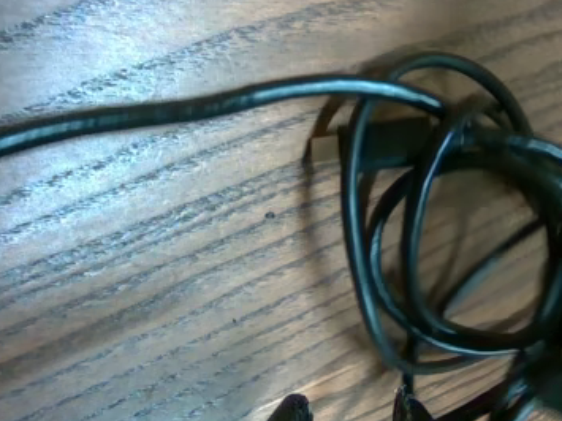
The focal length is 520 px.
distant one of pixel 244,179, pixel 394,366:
pixel 394,366
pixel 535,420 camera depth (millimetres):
194
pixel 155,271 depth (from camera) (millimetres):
113
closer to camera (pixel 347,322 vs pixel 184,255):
pixel 184,255
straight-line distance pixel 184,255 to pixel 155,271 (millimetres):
7
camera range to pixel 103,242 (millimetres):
108
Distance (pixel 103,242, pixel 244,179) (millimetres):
33
